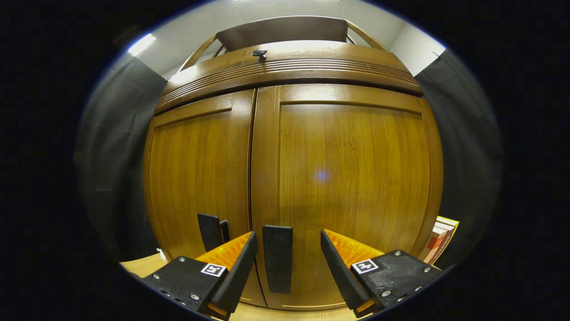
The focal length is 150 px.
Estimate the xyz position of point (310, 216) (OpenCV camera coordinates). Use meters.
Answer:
(0.030, 0.076, 0.158)

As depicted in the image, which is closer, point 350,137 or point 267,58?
point 350,137

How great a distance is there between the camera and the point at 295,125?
0.174 meters

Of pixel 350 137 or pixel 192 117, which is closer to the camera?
pixel 350 137

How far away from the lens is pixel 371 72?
16.7 centimetres

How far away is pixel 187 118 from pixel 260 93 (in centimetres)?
14.1

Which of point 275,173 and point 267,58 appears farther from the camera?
point 267,58

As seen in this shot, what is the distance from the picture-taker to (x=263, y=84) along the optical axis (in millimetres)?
195

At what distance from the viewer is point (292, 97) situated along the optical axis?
0.177 m

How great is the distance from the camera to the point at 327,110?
16.9cm

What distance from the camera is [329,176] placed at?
0.526 feet

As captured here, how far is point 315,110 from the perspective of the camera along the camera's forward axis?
171mm

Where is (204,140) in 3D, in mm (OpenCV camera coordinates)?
(-123, -36, 193)

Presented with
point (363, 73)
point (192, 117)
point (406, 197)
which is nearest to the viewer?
point (406, 197)

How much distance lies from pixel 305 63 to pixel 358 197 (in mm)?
241

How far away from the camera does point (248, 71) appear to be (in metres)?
0.200

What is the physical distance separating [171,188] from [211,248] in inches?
5.87

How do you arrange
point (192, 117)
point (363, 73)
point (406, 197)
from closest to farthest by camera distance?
1. point (406, 197)
2. point (363, 73)
3. point (192, 117)

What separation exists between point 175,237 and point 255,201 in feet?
0.714

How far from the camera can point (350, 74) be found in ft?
0.563

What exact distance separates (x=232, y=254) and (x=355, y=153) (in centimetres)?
17.4

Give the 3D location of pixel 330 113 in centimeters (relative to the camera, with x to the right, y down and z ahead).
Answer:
(5.7, -6.8, 16.8)

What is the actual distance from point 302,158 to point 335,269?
13.5 cm
